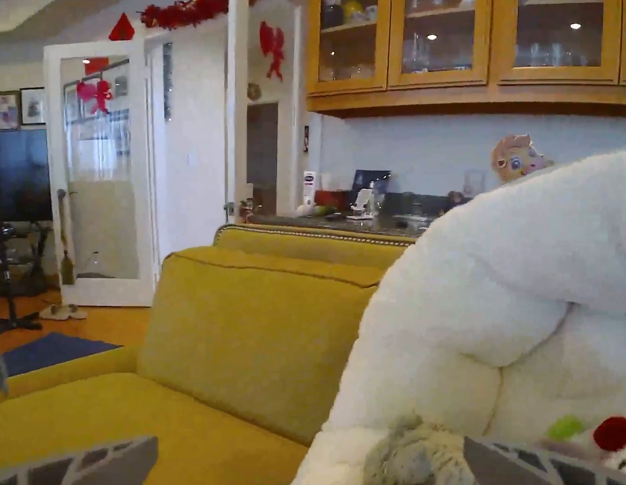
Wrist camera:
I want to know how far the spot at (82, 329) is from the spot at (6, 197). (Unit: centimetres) 172.0
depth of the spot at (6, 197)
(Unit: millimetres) 3862
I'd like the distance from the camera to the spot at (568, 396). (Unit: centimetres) 40.1
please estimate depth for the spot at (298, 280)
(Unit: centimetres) 77.9
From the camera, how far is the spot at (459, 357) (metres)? 0.435
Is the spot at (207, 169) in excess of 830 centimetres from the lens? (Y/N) N
